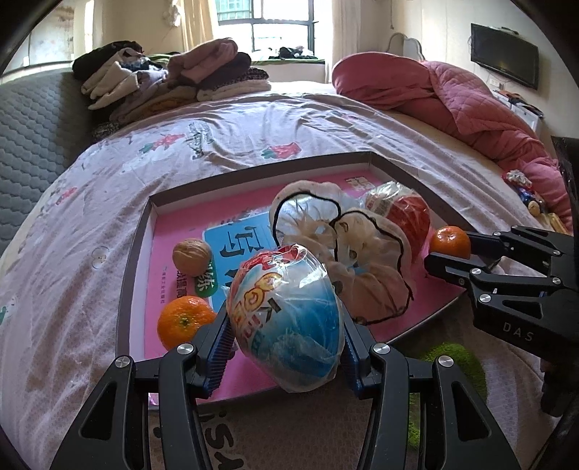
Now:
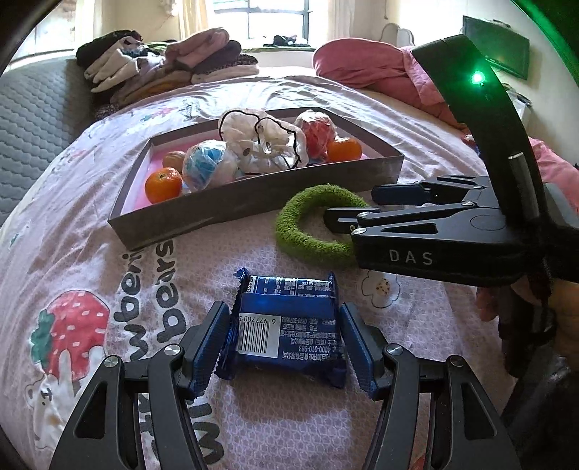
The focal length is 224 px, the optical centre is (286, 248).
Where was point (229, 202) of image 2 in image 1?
hidden
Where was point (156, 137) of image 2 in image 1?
[159, 195]
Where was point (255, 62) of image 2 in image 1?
[266, 76]
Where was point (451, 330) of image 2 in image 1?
out of view
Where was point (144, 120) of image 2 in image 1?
[144, 152]
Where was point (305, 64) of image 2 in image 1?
[315, 79]
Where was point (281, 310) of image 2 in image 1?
out of view
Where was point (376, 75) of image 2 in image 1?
[405, 96]
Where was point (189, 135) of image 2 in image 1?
[203, 192]
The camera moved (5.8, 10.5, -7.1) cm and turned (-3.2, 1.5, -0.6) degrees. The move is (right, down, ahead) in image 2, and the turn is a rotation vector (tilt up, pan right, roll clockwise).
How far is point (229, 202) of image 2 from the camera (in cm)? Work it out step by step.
Match in image 1: hidden, so can't triangulate
Depth: about 17.8 cm
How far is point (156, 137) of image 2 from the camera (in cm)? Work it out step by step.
Match in image 1: (159, 195)
Lens distortion: too large to triangulate
Depth: about 29.1 cm
